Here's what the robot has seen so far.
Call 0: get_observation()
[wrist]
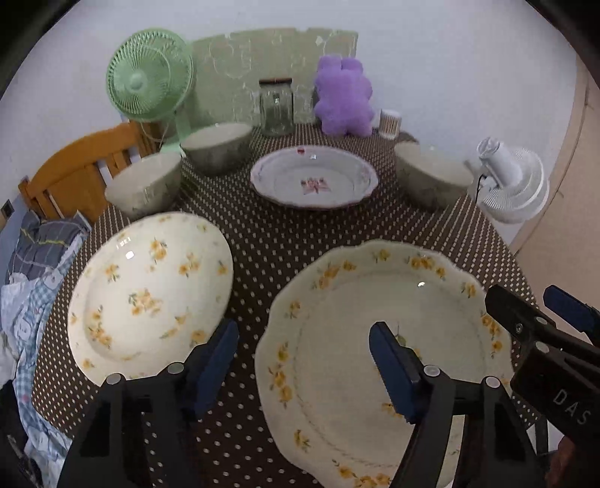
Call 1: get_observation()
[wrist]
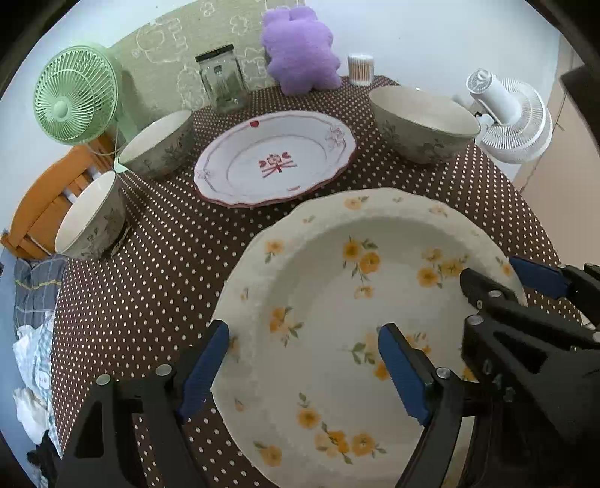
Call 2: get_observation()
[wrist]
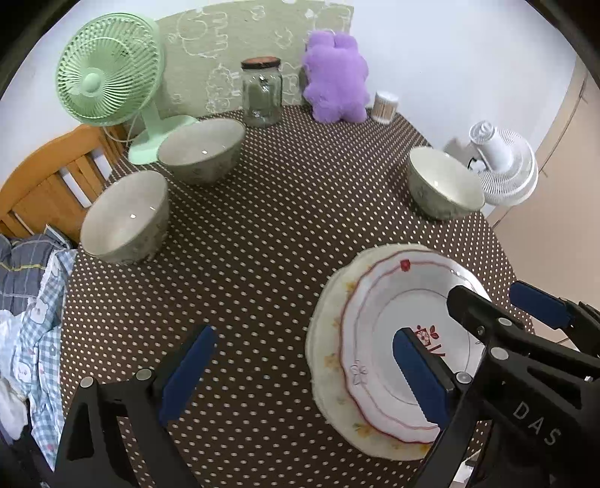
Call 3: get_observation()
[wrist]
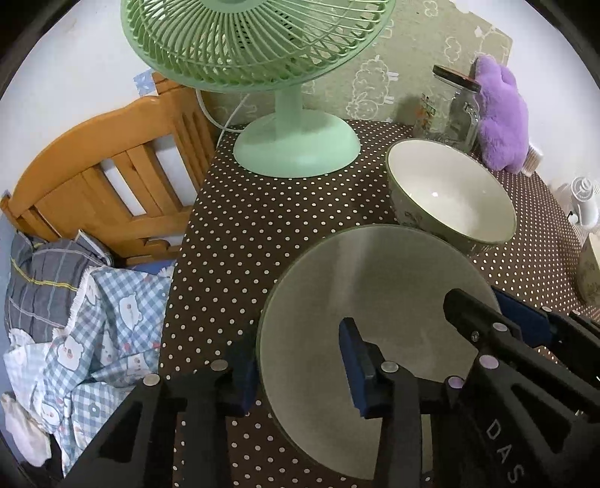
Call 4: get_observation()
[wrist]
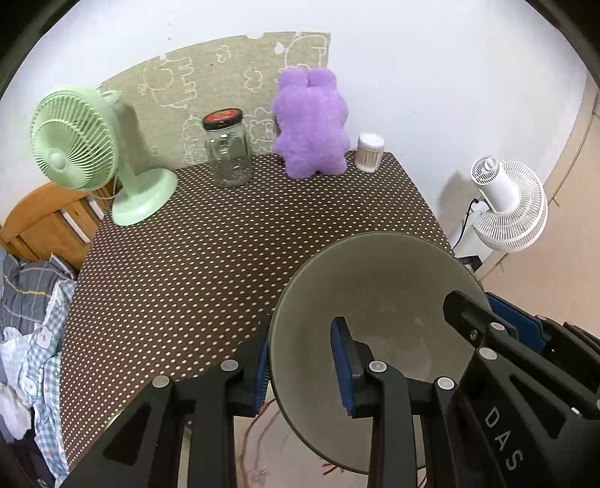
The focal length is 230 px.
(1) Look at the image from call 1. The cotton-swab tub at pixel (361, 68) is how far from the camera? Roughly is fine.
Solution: 32 centimeters
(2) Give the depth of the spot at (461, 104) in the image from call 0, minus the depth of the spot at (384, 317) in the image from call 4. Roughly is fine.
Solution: 31 centimeters
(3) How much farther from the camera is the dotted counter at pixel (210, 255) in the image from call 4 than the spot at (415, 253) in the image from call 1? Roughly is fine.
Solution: 17 centimeters
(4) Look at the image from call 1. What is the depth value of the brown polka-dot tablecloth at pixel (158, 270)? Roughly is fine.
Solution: 19 centimeters
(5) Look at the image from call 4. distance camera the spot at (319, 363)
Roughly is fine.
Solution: 12 centimeters
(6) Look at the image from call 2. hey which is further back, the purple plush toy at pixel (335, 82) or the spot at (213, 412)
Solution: The purple plush toy at pixel (335, 82)
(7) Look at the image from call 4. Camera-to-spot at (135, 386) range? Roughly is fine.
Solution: 20 centimeters
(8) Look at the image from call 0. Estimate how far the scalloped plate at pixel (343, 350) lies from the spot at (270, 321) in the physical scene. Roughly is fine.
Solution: 6 centimeters
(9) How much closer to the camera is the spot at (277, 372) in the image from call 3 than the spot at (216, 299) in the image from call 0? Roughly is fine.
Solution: 8 centimeters
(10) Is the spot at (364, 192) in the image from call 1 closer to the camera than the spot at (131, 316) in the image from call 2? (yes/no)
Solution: Yes
